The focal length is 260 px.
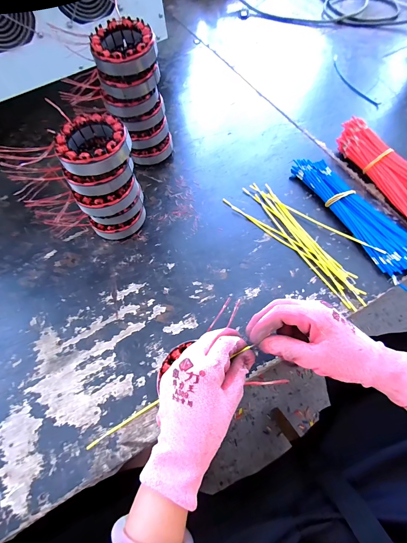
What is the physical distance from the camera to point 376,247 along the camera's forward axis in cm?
37.2

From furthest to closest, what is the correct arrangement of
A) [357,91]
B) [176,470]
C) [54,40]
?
[357,91] → [54,40] → [176,470]

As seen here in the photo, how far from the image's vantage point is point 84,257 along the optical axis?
1.391 ft

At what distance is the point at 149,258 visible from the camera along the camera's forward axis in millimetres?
414

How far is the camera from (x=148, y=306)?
1.237 ft

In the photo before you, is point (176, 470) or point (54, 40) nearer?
point (176, 470)

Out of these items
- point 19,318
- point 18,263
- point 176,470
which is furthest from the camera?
point 18,263

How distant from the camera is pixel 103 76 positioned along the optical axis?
1.204 feet

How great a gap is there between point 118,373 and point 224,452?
2.013 ft

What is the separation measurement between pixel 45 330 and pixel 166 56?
696 millimetres

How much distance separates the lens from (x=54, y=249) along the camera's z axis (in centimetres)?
43.6

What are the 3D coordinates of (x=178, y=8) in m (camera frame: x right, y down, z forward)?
(-0.073, -0.764, 0.752)

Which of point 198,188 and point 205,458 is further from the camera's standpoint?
point 198,188

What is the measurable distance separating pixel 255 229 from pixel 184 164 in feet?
0.65

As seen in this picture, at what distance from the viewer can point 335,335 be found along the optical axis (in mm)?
249

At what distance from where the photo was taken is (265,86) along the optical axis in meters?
0.57

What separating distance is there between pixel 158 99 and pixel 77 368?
0.42 metres

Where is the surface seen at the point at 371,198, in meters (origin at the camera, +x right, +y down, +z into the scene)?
(0.279, -0.122, 0.428)

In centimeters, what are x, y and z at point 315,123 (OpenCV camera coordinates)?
(22.1, -29.4, 51.0)

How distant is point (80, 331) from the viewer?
369 mm

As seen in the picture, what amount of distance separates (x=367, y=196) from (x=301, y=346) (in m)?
0.32

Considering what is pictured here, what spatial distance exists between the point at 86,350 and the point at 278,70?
69.2 centimetres

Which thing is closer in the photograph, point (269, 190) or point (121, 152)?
point (121, 152)
